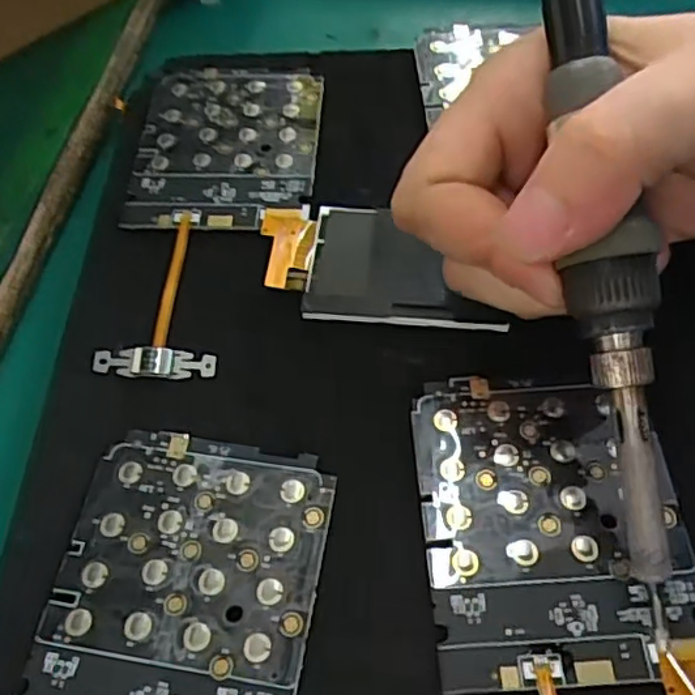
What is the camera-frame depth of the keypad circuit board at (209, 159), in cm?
25.4
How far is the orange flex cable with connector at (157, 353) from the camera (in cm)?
22.1
